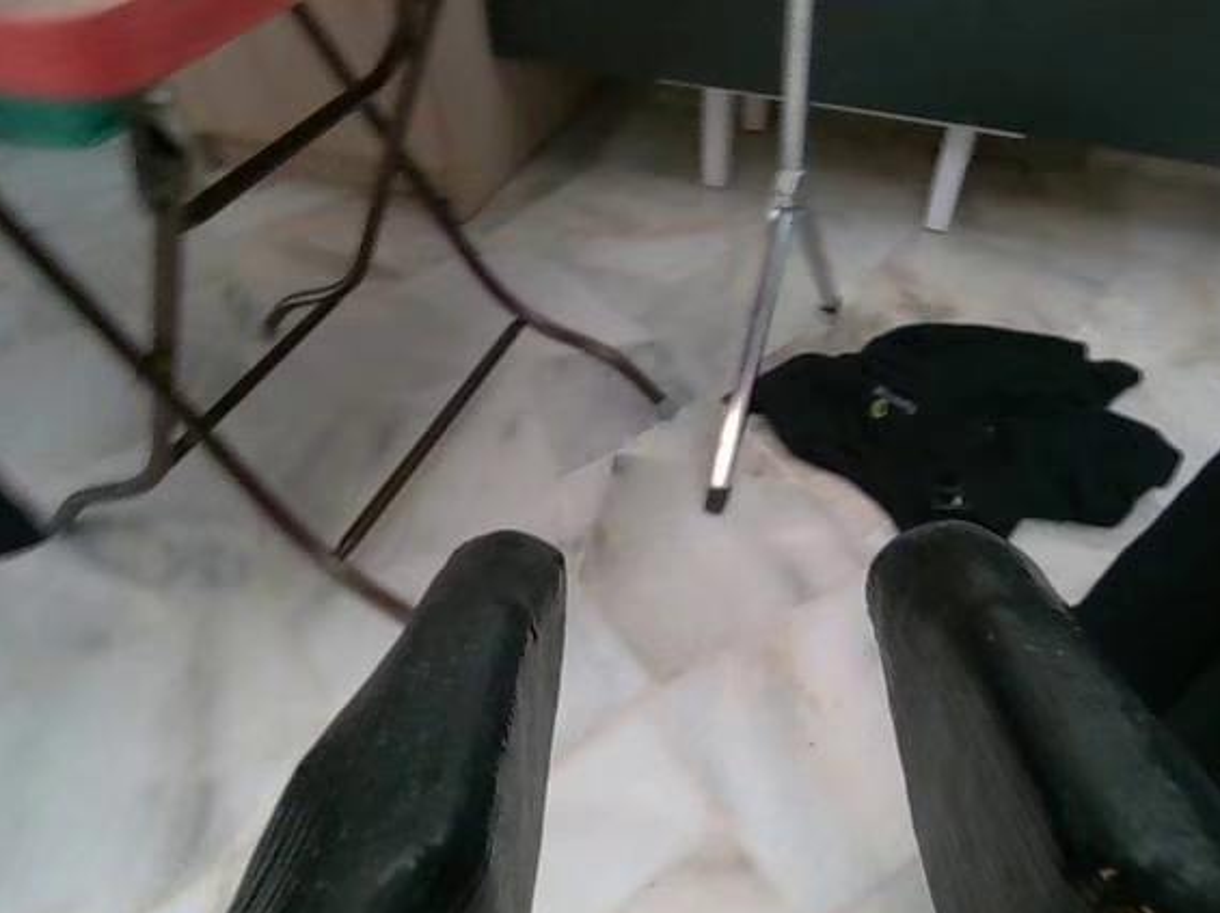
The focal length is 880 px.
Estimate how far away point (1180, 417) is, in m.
1.104
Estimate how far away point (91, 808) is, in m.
0.797
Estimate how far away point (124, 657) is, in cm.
88.8
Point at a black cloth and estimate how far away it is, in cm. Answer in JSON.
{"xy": [953, 454], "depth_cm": 103.2}
